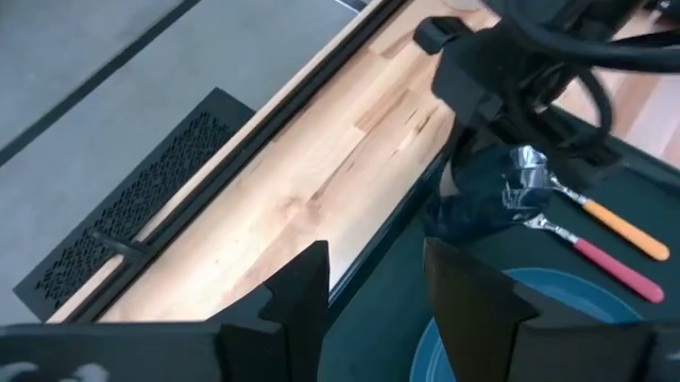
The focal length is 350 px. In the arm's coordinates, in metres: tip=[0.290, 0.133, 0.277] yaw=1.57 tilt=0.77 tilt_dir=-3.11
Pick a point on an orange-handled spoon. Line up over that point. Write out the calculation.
Orange-handled spoon: pixel (655, 248)
Spot straight below the gripper: (362, 320)
Gap right in the image ~ 0.320 m
Gap up in the image ~ 0.071 m
Image right, in the arm's axes = (cos(yaw), sin(yaw)) = (cos(1.57), sin(1.57)) = (0.001, 1.000)
Image up, in the arm's axes = (-sin(yaw), cos(yaw)) = (-1.000, 0.001)
Move = gap right * image right + gap up * image up = 0.320 * (0.001, 1.000) + 0.071 * (-1.000, 0.001) = (-0.071, 0.320) m
Goal = tip + move = (0.290, 0.133) + (-0.071, 0.320) = (0.219, 0.453) m
Length of the move = sqrt((-0.071)**2 + 0.320**2) = 0.328 m
Lined up to begin with (within 0.02 m)? 0.328 >= 0.02, so no
